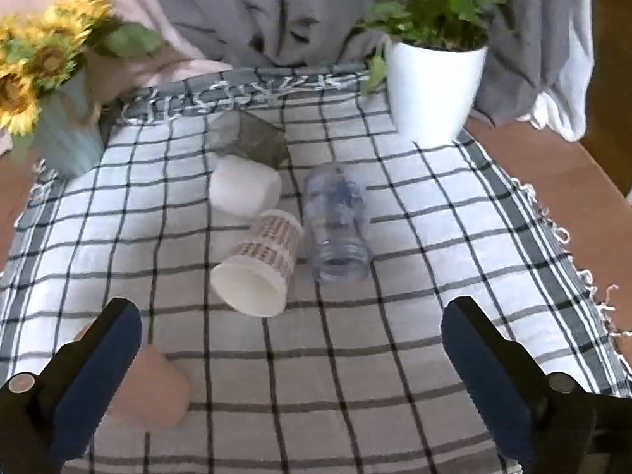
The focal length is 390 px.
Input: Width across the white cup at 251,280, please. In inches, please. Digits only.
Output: 2.4
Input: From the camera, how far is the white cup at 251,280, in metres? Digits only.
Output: 0.340
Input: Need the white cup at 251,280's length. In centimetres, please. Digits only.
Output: 10.6
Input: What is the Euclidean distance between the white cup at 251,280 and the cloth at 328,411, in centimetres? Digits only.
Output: 13.6
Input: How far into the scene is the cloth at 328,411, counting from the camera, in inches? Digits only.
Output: 11.7
